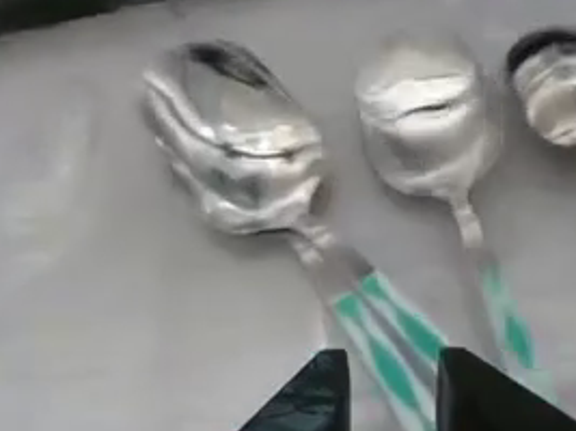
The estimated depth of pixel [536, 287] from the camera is 17.9 centimetres.
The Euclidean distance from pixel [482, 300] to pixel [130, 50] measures 14.0 centimetres.
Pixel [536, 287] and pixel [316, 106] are 8.5 centimetres apart.
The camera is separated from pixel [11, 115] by 23.4 centimetres.
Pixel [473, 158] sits 18.7 centimetres from the camera.
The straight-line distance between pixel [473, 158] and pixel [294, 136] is 4.9 centimetres.
